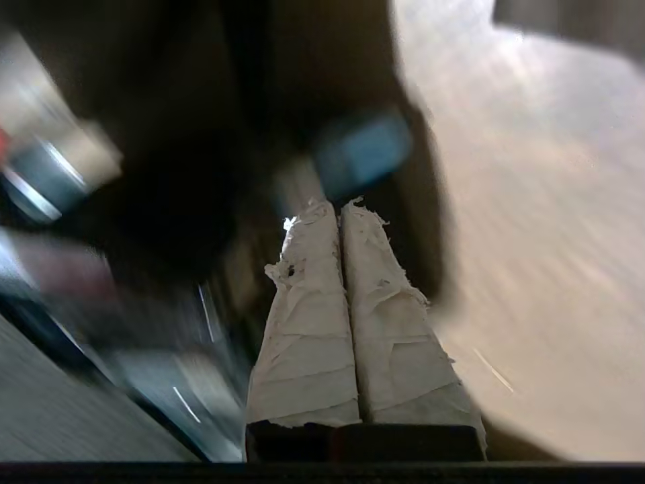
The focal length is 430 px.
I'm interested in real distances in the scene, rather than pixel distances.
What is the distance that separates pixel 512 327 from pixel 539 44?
0.20 metres

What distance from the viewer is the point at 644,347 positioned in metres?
0.28

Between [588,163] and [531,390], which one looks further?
[531,390]

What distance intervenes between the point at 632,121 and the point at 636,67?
0.03m

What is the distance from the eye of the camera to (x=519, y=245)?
282 mm

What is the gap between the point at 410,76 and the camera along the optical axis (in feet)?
0.81

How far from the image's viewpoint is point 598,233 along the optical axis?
0.25 metres

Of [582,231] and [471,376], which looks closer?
[582,231]

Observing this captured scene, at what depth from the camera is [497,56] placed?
0.717ft

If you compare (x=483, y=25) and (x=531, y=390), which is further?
(x=531, y=390)

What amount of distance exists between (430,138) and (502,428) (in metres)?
0.31

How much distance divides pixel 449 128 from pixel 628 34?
8.9cm

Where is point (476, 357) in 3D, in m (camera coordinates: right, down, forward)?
(0.130, 0.099, 0.375)

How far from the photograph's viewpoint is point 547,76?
0.21 meters

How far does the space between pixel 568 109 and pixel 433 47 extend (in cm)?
7.4

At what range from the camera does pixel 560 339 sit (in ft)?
1.03

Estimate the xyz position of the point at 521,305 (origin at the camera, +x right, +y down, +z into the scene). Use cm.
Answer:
(14.0, 4.5, 31.3)

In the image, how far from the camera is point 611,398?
0.33 meters

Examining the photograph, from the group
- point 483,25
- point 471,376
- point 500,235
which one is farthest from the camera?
point 471,376

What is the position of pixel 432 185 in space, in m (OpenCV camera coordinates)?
(0.071, -0.037, 0.286)

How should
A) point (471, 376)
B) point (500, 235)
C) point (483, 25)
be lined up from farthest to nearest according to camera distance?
point (471, 376) → point (500, 235) → point (483, 25)

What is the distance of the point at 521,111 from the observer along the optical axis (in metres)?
0.23
